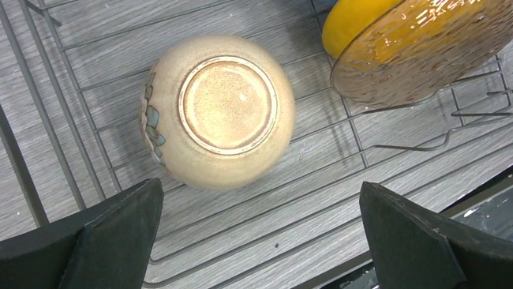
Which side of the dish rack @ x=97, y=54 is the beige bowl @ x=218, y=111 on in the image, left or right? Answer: right
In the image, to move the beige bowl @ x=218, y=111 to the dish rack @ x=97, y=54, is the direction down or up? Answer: up
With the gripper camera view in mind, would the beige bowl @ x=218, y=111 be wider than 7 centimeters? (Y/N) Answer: Y
